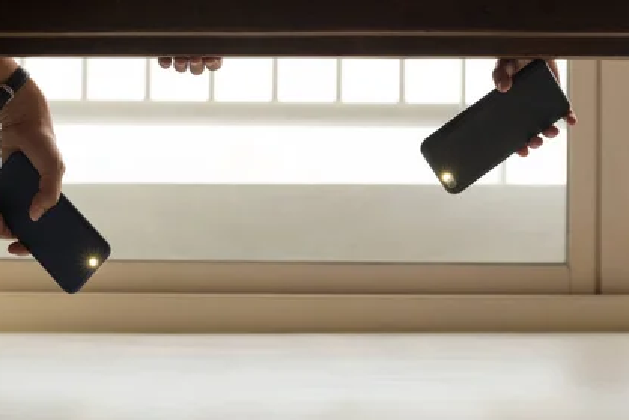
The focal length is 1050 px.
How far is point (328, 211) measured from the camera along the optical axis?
2539 mm

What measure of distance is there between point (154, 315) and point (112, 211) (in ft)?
1.41

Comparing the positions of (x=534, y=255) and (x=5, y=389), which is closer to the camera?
(x=5, y=389)

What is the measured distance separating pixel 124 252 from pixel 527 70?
1504mm

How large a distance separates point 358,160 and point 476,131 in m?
1.41

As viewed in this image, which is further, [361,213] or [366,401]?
[361,213]

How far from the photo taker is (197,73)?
44.6 inches

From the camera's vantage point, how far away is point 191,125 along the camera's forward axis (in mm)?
2663

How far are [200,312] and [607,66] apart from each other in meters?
1.05

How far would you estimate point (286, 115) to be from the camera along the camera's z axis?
2.65 metres

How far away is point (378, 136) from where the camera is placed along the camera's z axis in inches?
105

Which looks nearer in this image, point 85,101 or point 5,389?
point 5,389

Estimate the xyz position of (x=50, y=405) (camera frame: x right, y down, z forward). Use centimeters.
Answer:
(-32, 23, 126)

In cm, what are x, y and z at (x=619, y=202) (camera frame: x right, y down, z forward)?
(68, -2, 235)

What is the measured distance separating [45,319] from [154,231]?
43 cm

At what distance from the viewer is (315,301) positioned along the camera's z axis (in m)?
2.25

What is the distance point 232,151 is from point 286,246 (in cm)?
29

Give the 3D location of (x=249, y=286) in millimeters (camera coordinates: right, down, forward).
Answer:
(-142, 166, 2279)

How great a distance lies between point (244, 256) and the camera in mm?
2496

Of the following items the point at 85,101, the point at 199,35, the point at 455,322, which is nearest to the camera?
the point at 199,35

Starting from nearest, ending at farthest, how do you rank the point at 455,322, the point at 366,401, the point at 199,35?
the point at 199,35 < the point at 366,401 < the point at 455,322

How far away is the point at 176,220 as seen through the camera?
8.39 ft

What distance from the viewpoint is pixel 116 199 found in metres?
2.58
